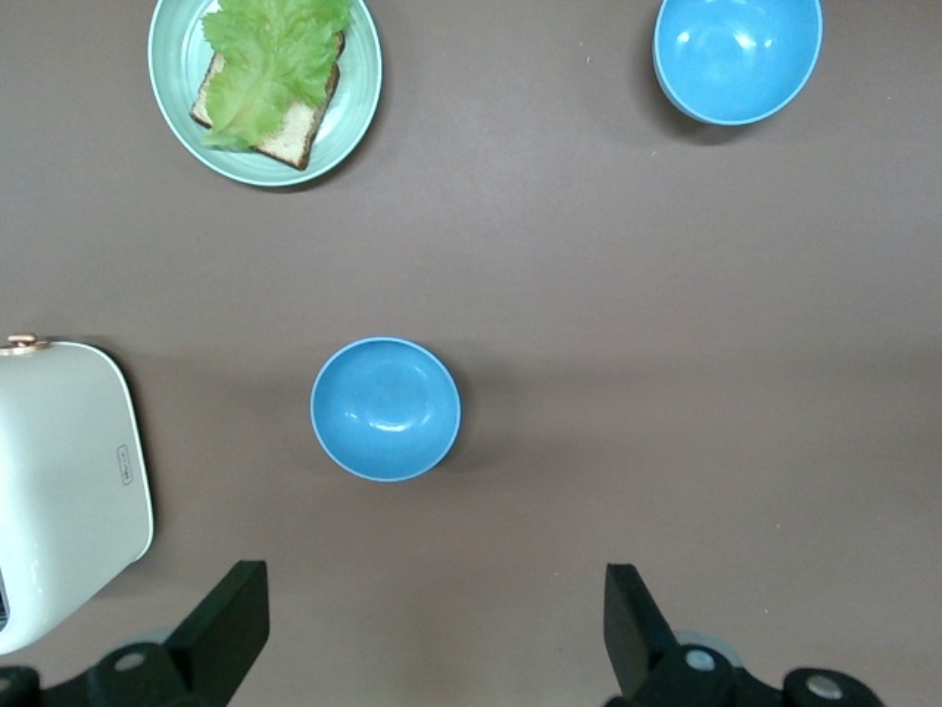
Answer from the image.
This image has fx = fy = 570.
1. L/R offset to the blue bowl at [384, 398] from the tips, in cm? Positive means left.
+7.9
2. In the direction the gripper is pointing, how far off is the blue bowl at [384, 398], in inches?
15.6
